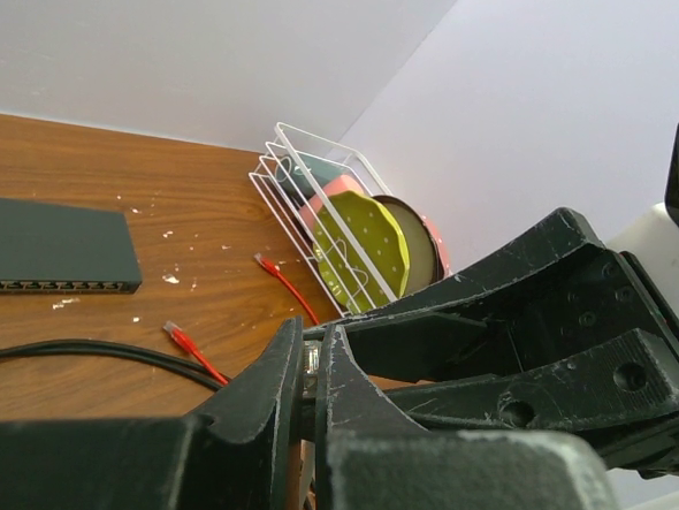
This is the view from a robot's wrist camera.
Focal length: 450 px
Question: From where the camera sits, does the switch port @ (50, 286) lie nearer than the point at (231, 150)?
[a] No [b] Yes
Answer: [b] Yes

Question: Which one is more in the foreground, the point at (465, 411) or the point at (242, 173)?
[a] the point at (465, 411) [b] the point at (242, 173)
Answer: [a] the point at (465, 411)

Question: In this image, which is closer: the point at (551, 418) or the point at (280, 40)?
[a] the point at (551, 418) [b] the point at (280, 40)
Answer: [a] the point at (551, 418)

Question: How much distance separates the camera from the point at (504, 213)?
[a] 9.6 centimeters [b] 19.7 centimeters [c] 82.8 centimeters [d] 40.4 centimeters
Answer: [c] 82.8 centimeters

